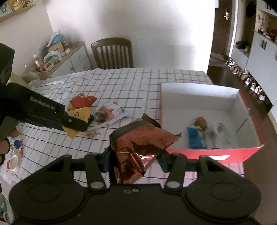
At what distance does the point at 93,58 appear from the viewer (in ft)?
3.972

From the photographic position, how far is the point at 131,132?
0.116m

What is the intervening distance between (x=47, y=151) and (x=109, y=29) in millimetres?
1109

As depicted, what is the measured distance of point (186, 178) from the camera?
0.911 ft

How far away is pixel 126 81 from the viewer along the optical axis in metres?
0.555

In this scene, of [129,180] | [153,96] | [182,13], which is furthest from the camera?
[182,13]

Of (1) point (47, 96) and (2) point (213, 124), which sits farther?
(1) point (47, 96)

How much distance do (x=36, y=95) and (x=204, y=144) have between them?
35.0 cm

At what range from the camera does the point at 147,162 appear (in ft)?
0.360

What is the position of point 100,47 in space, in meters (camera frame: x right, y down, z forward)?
(-0.341, -0.691, 1.100)

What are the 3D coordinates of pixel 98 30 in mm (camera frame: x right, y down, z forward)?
(-352, -825, 970)

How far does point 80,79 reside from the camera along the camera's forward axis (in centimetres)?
60.6

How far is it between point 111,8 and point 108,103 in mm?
967

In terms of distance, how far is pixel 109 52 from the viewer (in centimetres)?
113.7

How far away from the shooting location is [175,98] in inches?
15.43

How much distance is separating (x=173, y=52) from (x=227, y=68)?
169.0 cm

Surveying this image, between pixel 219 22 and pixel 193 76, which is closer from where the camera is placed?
pixel 193 76

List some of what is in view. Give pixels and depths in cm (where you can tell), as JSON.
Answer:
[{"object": "copper Oreo packet", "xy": [138, 148], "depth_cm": 10.9}, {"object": "blue packet", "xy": [196, 138], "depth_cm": 30.2}, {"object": "clear wrapper", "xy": [221, 135]}, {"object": "wooden chair", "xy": [112, 52], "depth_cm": 112.4}, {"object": "checked tablecloth", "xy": [131, 83], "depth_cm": 54.3}, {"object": "red box", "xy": [249, 152]}]
